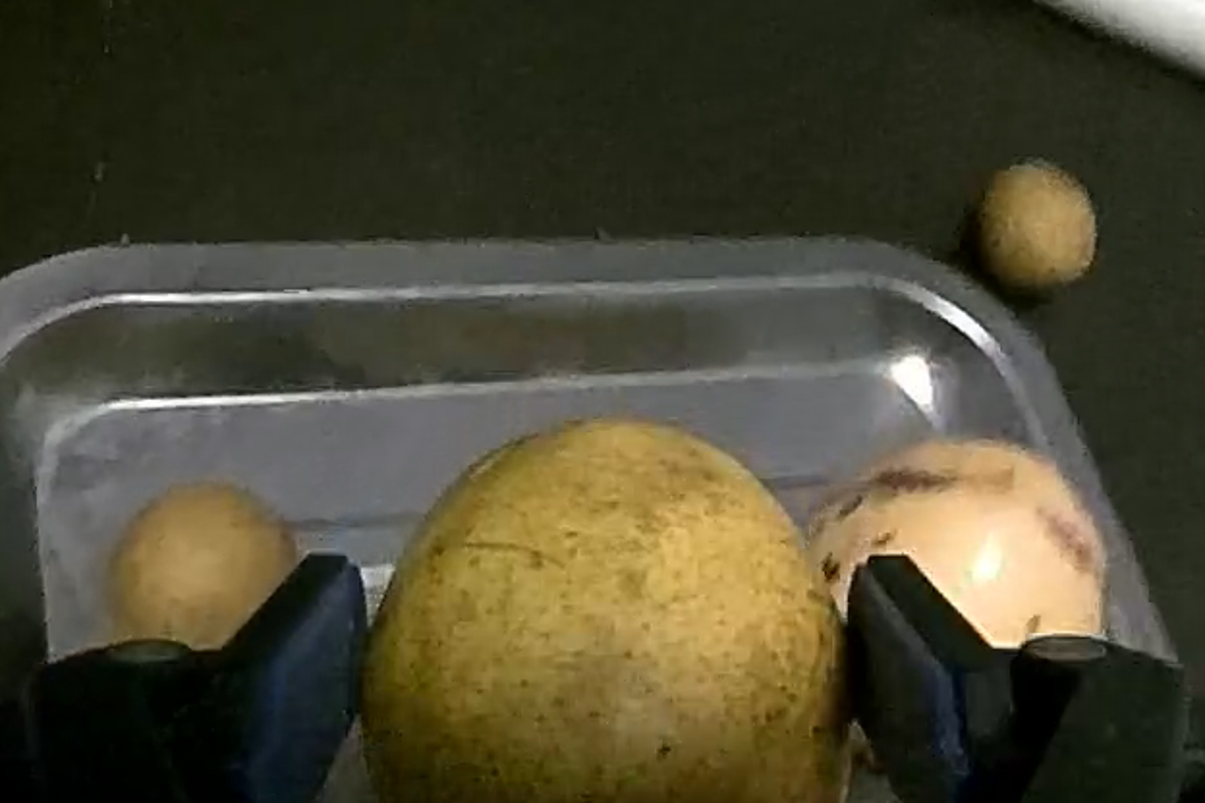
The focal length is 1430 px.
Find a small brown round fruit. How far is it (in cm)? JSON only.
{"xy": [1037, 222], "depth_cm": 28.9}
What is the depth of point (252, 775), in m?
0.103
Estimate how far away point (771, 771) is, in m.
0.130
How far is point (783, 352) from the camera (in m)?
0.267
